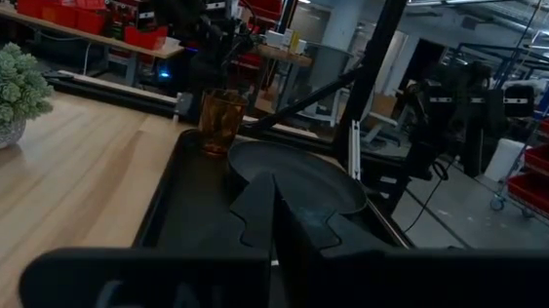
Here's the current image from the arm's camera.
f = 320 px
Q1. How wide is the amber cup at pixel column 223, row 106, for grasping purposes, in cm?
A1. About 7.5 centimetres.

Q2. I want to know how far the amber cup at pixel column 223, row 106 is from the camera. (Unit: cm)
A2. About 58.5 centimetres.

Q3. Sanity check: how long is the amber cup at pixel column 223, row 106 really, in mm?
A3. About 131 millimetres.

